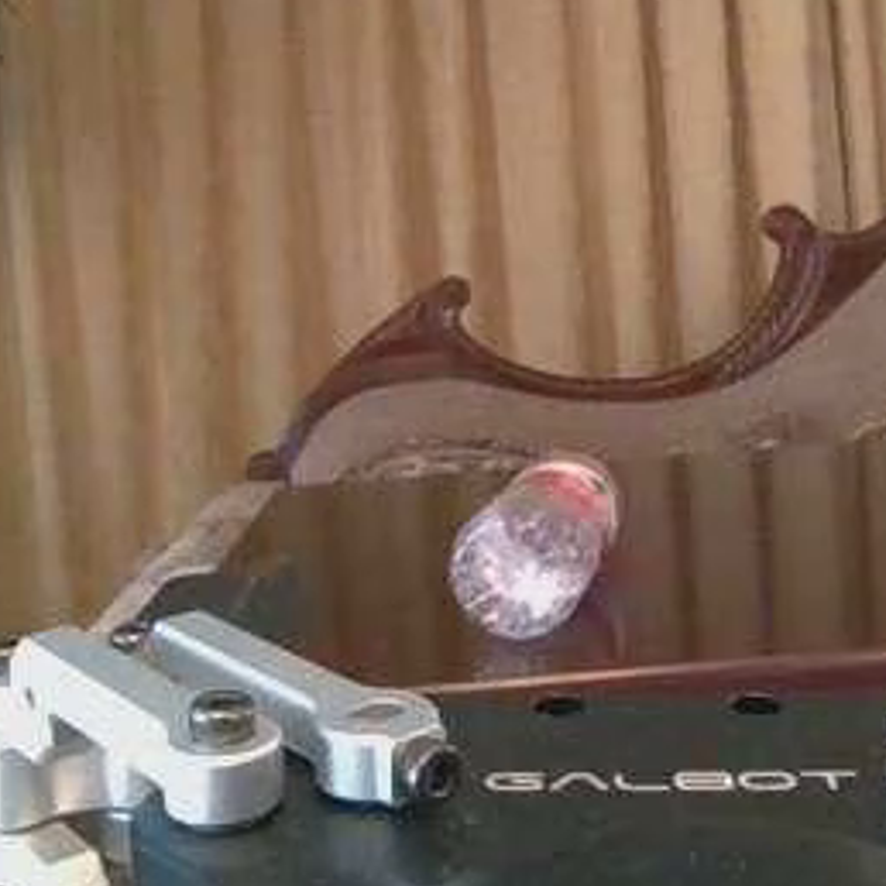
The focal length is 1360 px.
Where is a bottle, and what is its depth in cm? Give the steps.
Pixel: (527, 554)
Edges: (491, 497), (583, 590)
Size in pixels = √((583 - 491)² + (590 - 497)²) = 131 px
True size ≈ 6.3 cm
Distance from the camera = focal length × true size / size in pixels = 1360 × 6.3 / 131 = 65.4 cm
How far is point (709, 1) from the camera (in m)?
2.685
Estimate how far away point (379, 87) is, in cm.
268.2
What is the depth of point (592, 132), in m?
2.708
